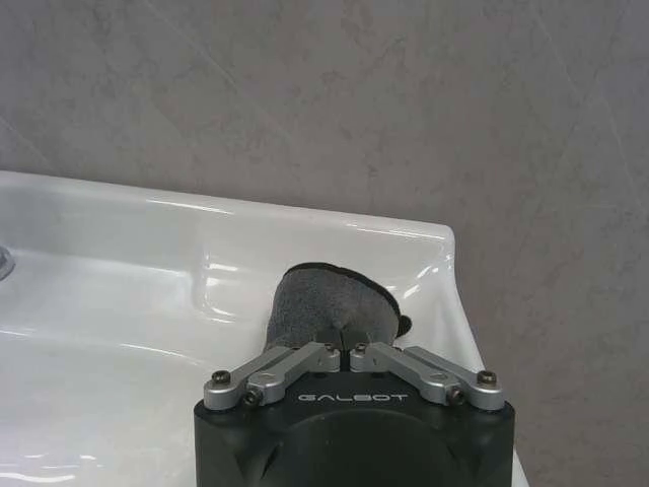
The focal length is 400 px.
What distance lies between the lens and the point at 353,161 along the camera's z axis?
0.344 meters

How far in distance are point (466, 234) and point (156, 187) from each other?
0.295 m

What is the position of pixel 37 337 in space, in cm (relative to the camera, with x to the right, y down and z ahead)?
(-21.3, 6.8, 29.5)

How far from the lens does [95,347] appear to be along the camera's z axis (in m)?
0.294

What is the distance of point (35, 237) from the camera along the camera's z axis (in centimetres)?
35.7

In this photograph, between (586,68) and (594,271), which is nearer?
(586,68)

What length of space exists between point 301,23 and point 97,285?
27.3 cm

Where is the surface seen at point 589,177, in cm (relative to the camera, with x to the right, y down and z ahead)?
(23.8, -6.2, 34.6)

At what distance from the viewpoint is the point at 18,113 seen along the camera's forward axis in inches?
13.05

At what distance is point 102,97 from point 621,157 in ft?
1.439

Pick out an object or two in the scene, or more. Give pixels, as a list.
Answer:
- dark grey towel (327, 307)

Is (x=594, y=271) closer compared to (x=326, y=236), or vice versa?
(x=326, y=236)

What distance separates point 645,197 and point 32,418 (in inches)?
20.33

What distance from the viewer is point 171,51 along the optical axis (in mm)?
302

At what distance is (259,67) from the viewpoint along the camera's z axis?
12.06 inches

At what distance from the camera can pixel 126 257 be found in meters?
0.361

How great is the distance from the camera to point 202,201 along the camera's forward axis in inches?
13.53
